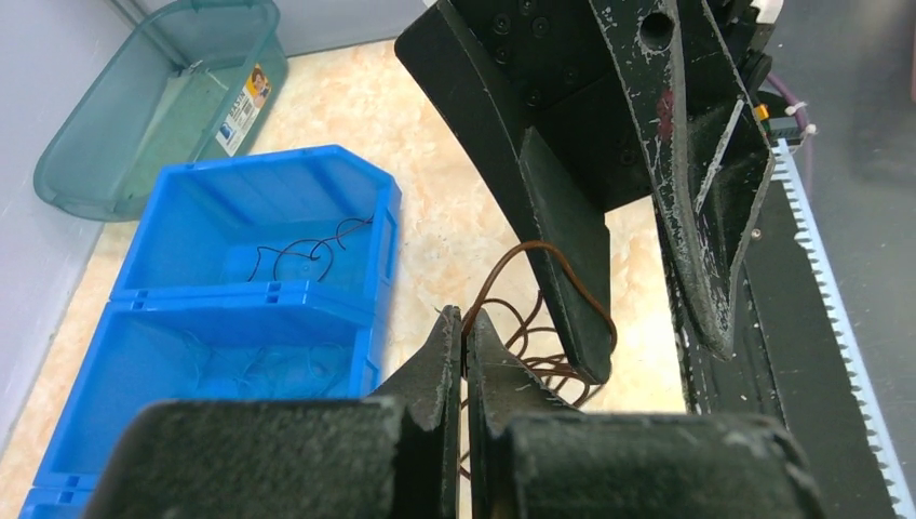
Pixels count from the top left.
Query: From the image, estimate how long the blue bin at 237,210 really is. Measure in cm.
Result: 24.9 centimetres
